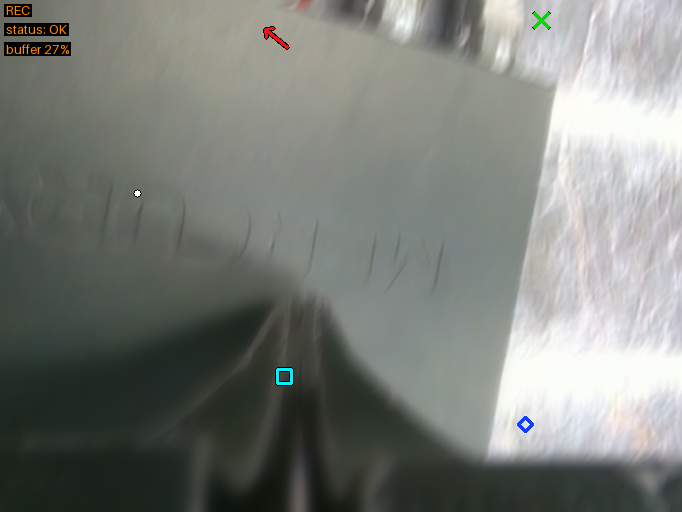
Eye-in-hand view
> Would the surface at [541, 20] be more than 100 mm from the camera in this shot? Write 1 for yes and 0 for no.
1
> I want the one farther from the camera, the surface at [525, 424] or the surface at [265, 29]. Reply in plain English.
The surface at [525, 424], it's more distant.
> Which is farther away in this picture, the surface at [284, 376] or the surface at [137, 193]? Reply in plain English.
I think the surface at [137, 193].
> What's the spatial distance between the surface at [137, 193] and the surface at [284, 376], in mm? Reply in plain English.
Estimated: 53 mm.
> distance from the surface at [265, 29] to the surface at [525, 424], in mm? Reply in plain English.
It's about 143 mm.
